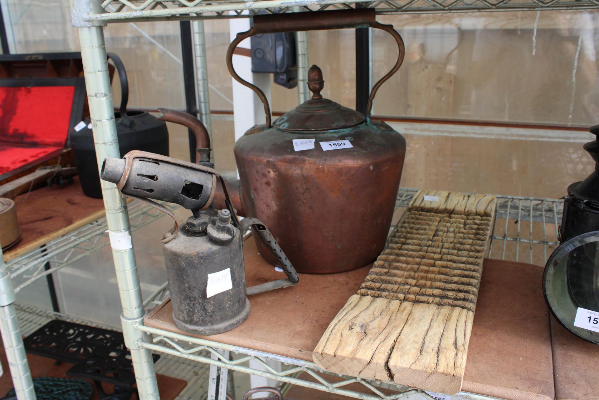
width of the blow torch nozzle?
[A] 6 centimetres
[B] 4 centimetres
A
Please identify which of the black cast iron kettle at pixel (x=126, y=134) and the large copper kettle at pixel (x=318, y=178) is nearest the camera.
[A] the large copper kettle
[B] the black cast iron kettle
A
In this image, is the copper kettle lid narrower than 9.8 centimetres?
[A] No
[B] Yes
A
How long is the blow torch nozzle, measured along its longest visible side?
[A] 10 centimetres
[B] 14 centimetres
B
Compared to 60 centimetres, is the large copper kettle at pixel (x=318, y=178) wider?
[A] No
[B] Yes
A
